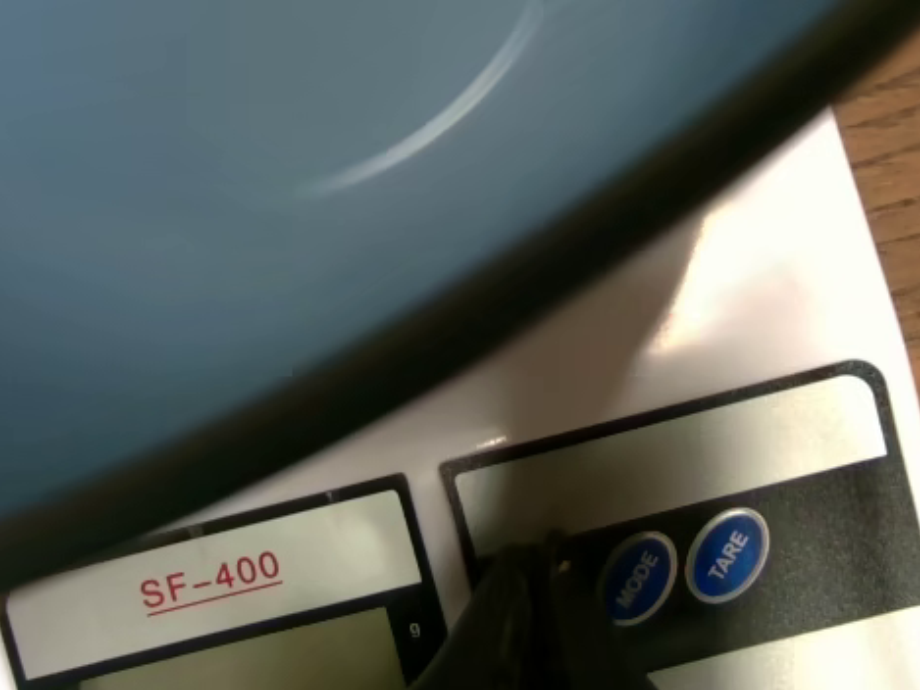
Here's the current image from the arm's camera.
Input: I need the approach-axis distance from the fingertips to the white scale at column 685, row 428. A rough figure will do. Write numbers in words.
Output: one centimetre
Input: Relative to my gripper, is the white scale on the left or the right?
Output: right
Input: in gripper frame, up/down to the white scale? A rough figure will do. Write numbers in words.
Output: two centimetres up
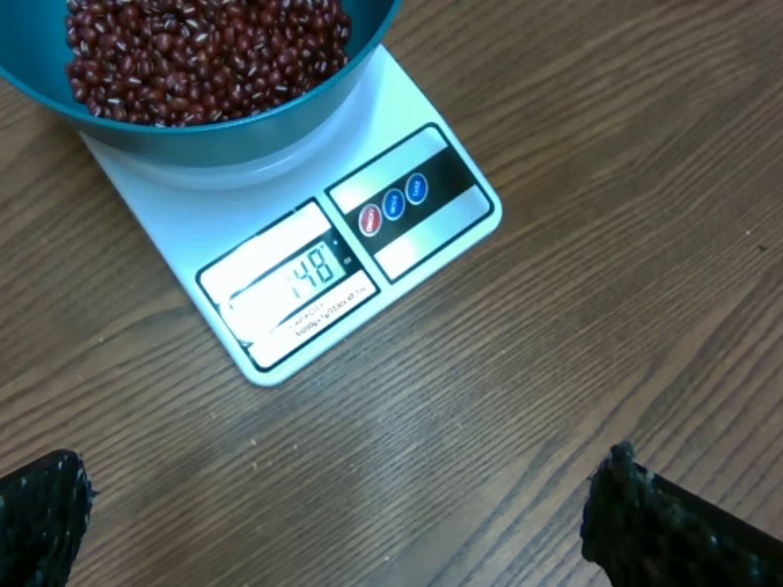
Input: I need the approach-axis distance from the fingertips to the blue bowl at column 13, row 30. A rough figure will do. Write numbers in words.
Output: sixteen centimetres
Input: Relative to my gripper, is the white scale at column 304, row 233 on the left or the right?
Output: left
Input: in gripper frame, up/down to the blue bowl? A rough figure will do. Write numbers in words.
Output: eight centimetres up
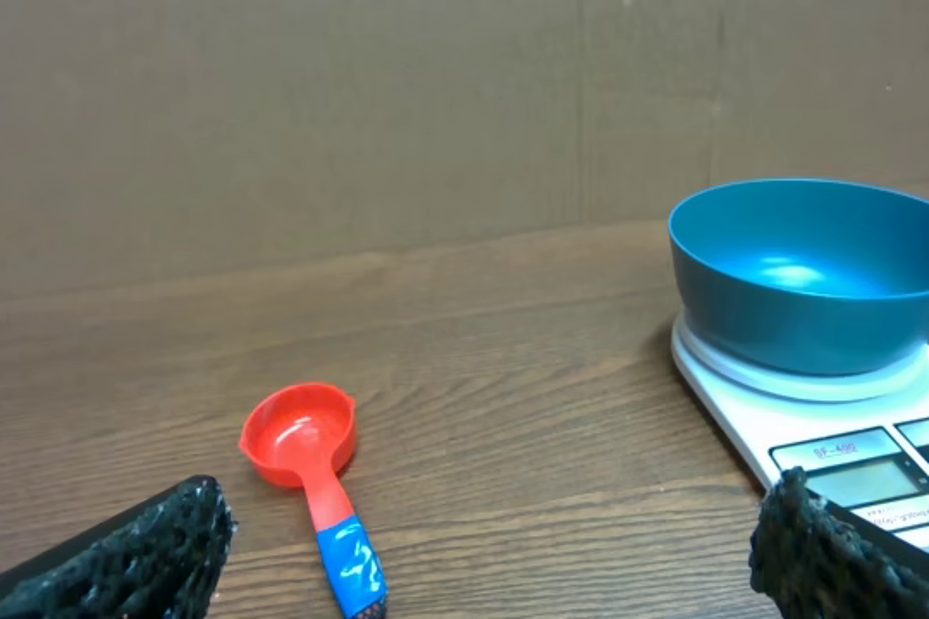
Input: I need the approach-axis distance from the fingertips to the white scale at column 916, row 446. A rough figure will do. Write numbers in words.
Output: sixteen centimetres
Input: Relative to my gripper, is the white scale on the left or the right?
Output: right
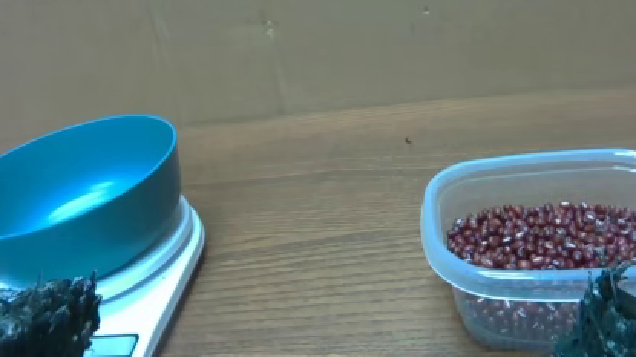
Input: I need the approach-axis distance from the fingertips to the white scale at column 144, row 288. A rough figure will do. Write numbers in words.
Output: twenty centimetres
Input: Relative to my gripper, is the blue bowl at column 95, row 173 on the left or the right?
Output: left
